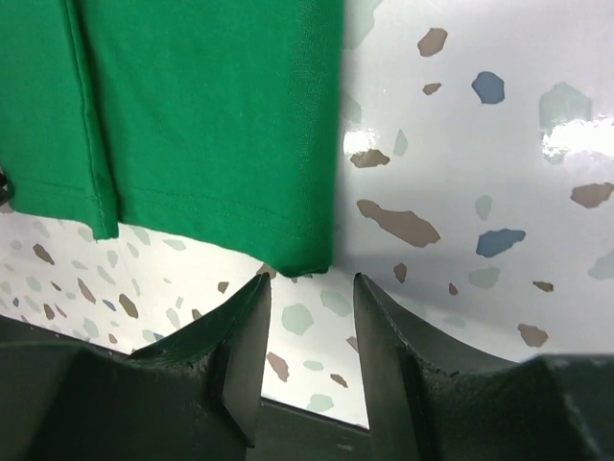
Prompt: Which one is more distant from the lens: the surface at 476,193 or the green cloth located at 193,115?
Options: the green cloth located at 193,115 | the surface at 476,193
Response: the green cloth located at 193,115

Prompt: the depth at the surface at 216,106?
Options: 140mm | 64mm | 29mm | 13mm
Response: 140mm

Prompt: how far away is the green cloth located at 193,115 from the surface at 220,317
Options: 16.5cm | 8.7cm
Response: 8.7cm

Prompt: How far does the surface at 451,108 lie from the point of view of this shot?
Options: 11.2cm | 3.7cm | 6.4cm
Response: 11.2cm

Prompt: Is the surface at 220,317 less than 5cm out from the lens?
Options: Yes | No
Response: No

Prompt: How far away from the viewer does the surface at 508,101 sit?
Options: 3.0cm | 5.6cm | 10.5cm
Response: 10.5cm

